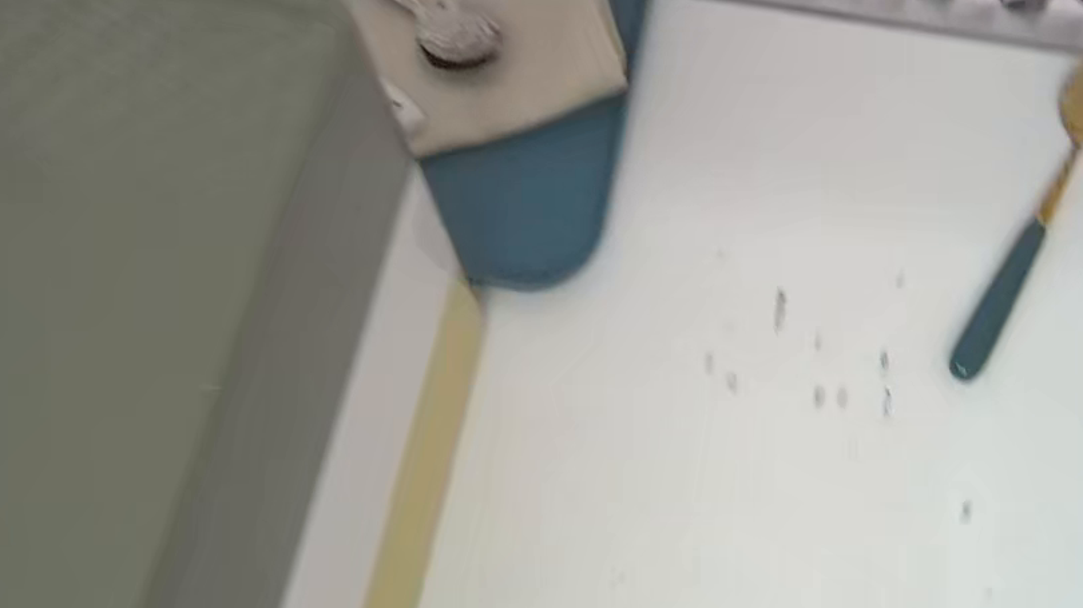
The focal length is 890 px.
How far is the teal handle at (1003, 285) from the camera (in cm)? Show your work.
True size: about 9.0 cm
Opposite edges: (957, 379), (1037, 219)
Size in the image = sqrt((1037 - 957)^2 + (379 - 219)^2) = 179 px
Depth = focal length * true size / size in the image = 890 * 9.0 / 179 = 44.7 cm
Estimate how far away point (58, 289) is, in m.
0.197
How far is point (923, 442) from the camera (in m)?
0.406
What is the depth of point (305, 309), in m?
0.219
